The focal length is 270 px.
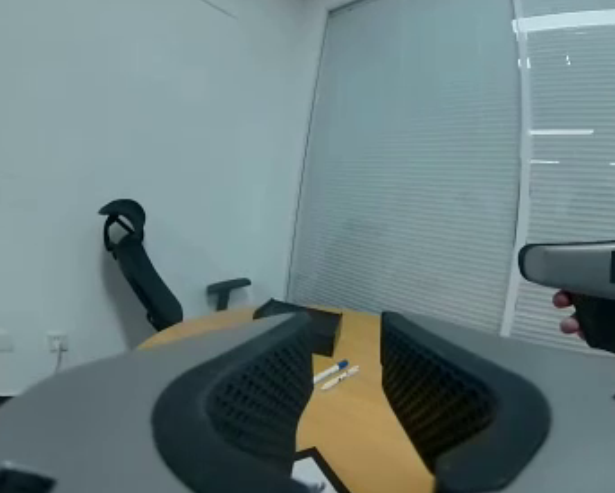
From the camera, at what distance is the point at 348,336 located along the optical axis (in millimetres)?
982

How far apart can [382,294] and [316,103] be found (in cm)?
123.8

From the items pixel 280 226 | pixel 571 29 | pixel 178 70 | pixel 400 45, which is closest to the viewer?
pixel 571 29

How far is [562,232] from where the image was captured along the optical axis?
0.740 metres

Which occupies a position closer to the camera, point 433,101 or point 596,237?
point 596,237

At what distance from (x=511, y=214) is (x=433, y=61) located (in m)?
0.836

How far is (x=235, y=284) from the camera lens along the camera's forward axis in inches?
68.83

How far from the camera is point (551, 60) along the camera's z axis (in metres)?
0.649

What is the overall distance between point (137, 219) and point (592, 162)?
67.21 inches

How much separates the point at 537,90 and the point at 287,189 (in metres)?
1.468

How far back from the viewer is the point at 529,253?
143 millimetres

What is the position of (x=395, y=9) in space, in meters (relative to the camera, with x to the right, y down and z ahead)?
(0.475, -1.368, 1.134)

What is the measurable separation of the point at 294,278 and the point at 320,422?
1.200m

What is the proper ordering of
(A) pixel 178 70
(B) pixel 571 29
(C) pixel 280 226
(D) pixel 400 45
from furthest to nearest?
(C) pixel 280 226
(A) pixel 178 70
(D) pixel 400 45
(B) pixel 571 29

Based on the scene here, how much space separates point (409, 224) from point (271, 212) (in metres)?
0.972

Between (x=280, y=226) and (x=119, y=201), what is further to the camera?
(x=280, y=226)

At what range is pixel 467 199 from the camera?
99.1 cm

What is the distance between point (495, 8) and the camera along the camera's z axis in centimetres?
75.5

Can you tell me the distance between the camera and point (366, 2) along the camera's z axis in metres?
1.265

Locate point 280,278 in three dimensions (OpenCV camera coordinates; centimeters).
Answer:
(-17.3, 20.8, 178.4)

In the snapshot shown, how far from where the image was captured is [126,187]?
1.272m

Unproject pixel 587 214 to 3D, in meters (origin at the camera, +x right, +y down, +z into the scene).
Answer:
(0.994, -0.060, 0.667)

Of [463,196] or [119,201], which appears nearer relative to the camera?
[463,196]
